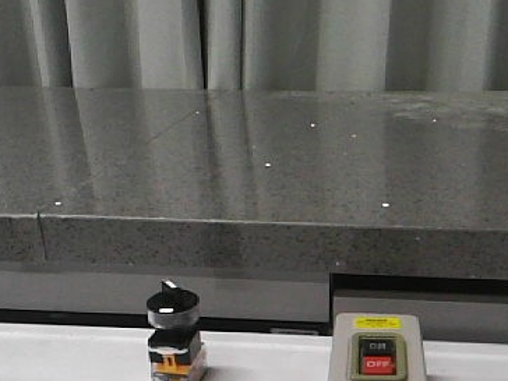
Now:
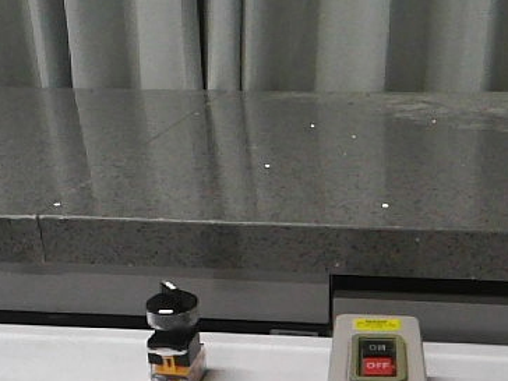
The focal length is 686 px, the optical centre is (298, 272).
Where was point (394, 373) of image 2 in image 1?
[394, 371]
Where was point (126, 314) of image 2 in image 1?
[127, 313]
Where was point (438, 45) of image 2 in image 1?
[439, 45]
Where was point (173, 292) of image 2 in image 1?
[174, 291]
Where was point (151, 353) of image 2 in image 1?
[152, 352]
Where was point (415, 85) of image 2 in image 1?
[415, 85]
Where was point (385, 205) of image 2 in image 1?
[386, 205]
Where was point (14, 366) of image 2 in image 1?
[15, 365]
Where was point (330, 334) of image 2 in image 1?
[330, 332]
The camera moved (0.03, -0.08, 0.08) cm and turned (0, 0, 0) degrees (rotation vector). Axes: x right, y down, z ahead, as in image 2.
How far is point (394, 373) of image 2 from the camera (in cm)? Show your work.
Same point in image 1: (394, 371)
Lens distortion: small
With the camera's turn undone = (394, 371) rotated by (0, 0, 0) degrees = (394, 371)
Parallax in y = 371 - 373 = -2 px, too small to triangulate
Depth by eye: about 39.6 cm
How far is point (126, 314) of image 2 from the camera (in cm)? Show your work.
Same point in image 1: (127, 313)
Lens distortion: small
With the camera's turn undone = (127, 313) rotated by (0, 0, 0) degrees = (127, 313)
Parallax in x = 127 - 126 = 1 px, too small to triangulate
Depth by eye: about 56.2 cm
